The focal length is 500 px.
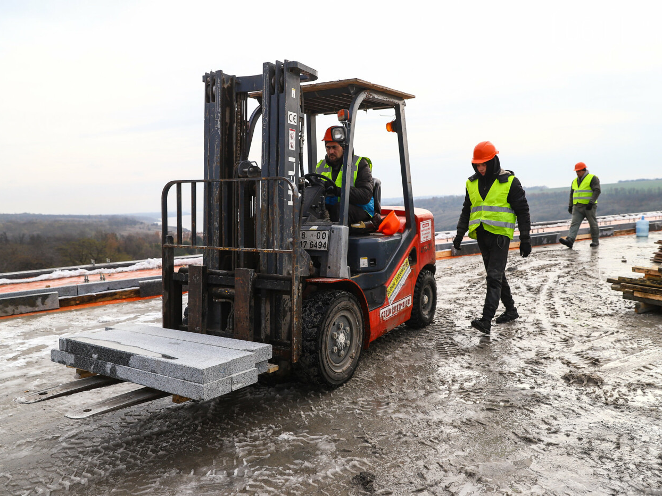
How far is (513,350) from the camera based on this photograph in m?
5.30

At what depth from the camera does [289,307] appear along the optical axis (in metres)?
3.89

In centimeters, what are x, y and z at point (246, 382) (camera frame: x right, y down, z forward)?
(-55, 88, 328)

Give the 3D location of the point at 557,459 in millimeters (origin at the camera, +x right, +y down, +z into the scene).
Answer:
(1370, 1282, 3076)

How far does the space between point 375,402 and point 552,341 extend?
107 inches

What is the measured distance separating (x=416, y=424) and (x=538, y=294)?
5413 millimetres

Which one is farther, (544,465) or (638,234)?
(638,234)

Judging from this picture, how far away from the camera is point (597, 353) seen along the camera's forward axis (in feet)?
16.9

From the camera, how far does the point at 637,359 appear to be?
4.94m

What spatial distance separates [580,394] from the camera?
409 centimetres

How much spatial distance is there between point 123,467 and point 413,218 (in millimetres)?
3872

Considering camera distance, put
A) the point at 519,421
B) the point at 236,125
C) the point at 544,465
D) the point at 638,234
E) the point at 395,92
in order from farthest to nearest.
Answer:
1. the point at 638,234
2. the point at 395,92
3. the point at 236,125
4. the point at 519,421
5. the point at 544,465

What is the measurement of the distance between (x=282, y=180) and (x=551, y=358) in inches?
127

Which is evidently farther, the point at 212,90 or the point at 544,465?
the point at 212,90

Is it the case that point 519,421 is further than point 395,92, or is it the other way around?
point 395,92

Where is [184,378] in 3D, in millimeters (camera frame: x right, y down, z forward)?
(-866, 772, 2976)

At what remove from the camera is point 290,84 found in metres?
3.98

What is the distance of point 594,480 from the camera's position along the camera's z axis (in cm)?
285

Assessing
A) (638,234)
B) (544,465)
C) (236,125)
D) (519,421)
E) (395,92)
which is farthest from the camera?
(638,234)

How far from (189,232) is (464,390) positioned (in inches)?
106

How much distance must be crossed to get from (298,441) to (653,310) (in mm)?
5749

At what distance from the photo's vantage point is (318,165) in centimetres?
506

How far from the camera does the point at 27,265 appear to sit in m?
14.0
